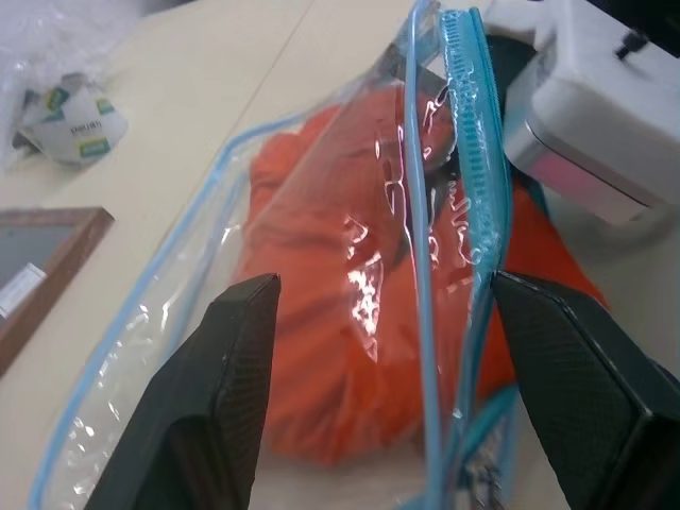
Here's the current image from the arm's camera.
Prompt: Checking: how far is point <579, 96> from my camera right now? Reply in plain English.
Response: 0.081m, roughly.

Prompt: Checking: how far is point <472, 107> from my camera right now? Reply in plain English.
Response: 0.110m, roughly.

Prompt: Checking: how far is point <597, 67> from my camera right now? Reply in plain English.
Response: 0.084m, roughly.

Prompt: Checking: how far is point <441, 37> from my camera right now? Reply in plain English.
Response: 0.127m, roughly.

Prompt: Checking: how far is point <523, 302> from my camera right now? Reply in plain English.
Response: 0.084m, roughly.

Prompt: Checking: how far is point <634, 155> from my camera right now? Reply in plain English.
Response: 0.085m, roughly.

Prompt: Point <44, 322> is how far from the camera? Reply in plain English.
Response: About 0.312m from the camera.

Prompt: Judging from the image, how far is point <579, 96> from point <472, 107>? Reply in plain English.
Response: Roughly 0.033m.

